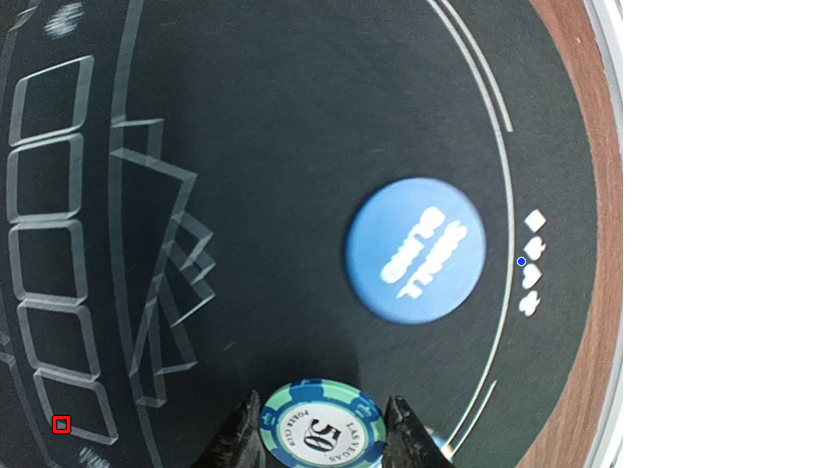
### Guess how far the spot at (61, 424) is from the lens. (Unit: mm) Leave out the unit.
115

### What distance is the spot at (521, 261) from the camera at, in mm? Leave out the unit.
109

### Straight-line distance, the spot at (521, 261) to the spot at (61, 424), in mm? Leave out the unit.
227

